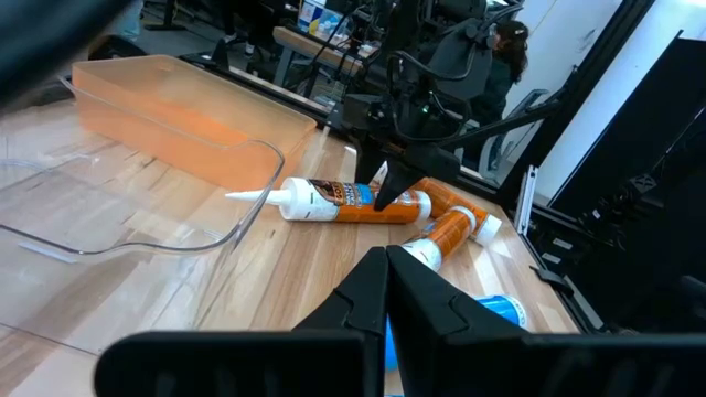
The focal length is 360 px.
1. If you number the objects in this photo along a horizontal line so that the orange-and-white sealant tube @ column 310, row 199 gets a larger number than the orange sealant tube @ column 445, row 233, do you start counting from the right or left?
right
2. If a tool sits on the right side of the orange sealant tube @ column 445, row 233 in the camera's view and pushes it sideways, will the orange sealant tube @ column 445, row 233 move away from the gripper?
no
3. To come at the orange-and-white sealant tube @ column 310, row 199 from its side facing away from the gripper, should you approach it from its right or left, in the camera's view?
left
